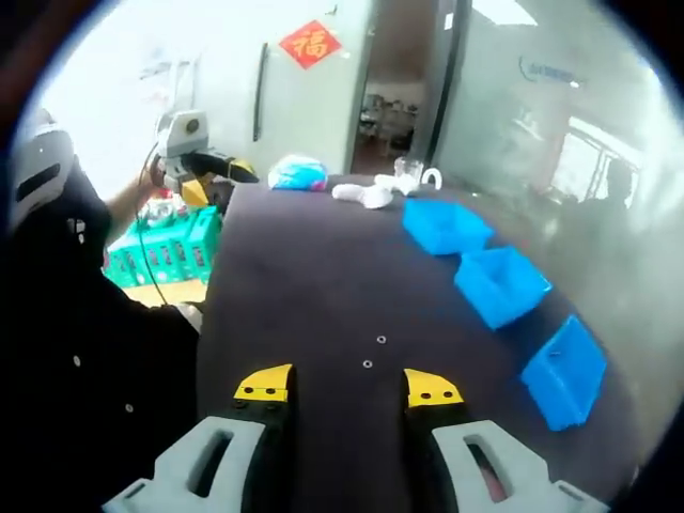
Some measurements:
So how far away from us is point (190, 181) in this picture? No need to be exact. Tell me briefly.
It's about 8 inches away.
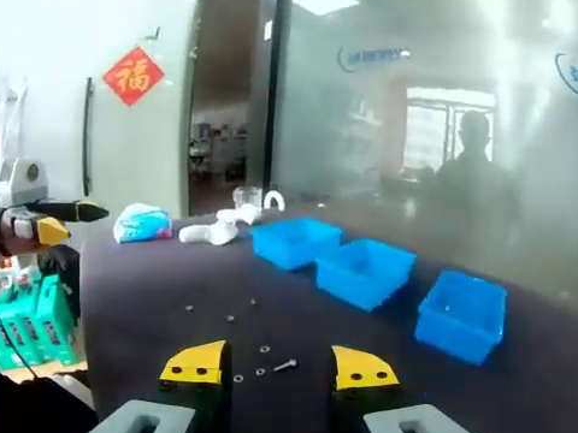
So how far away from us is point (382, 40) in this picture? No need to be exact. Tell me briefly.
It's about 23 inches away.
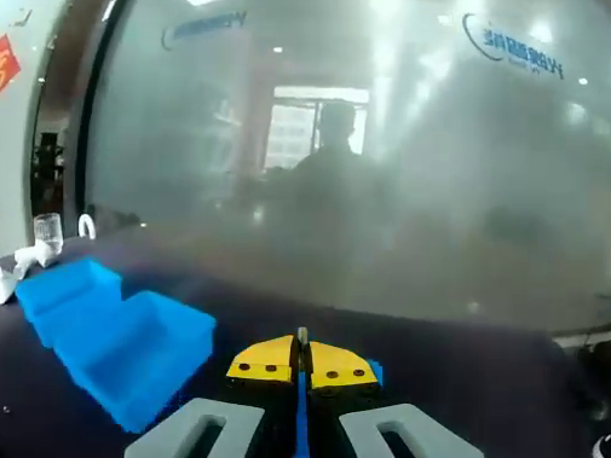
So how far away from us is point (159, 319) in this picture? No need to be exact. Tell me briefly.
It's about 11 inches away.
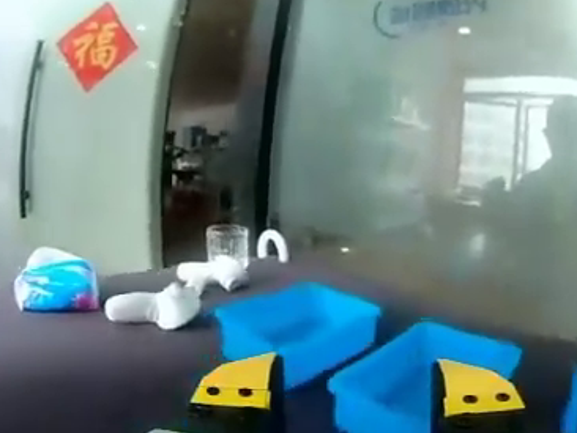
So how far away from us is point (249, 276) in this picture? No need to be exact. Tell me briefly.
It's about 25 inches away.
